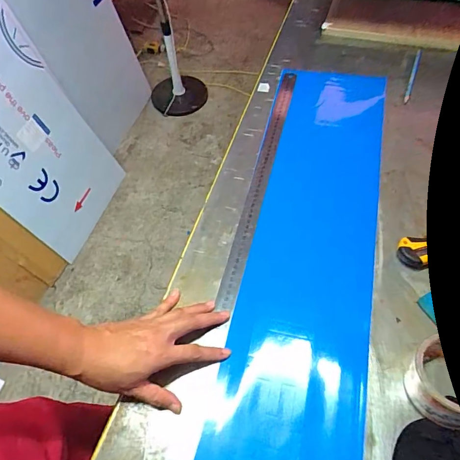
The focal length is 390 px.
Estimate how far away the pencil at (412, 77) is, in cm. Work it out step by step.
Opposite edges: (420, 49), (404, 104)
Physical size parallel to the image plane: about 10.9 cm
Apparent size = sqrt((420 - 404)^2 + (104 - 49)^2) = 57 px
Depth = focal length * physical size / apparent size = 390 * 10.9 / 57 = 74.6 cm
